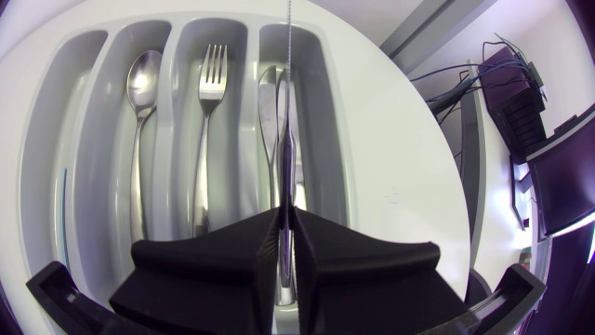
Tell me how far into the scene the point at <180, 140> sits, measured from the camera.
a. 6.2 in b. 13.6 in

a

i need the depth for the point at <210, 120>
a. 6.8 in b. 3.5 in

a

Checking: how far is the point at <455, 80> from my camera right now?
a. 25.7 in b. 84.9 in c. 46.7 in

a

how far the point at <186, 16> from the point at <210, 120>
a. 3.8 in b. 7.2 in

a

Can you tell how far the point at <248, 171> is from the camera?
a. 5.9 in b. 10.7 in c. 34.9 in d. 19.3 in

a

